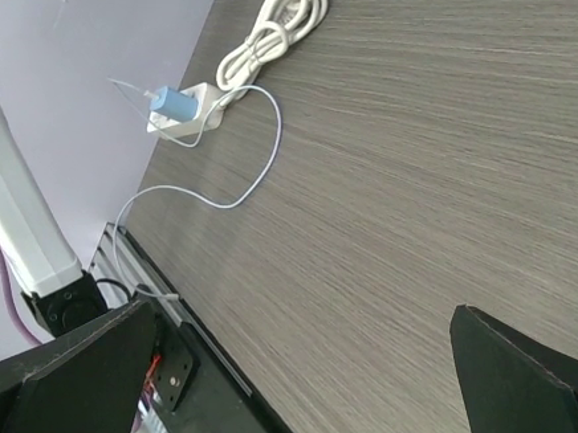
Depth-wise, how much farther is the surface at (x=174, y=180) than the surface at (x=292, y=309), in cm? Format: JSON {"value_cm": 26.1}
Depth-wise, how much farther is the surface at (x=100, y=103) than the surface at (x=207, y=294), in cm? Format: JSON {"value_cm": 20.9}
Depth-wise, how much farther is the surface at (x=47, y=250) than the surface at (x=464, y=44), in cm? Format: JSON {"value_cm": 13.5}
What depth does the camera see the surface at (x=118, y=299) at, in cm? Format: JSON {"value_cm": 75.0}
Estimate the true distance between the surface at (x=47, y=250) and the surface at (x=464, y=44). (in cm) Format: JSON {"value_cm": 42.9}
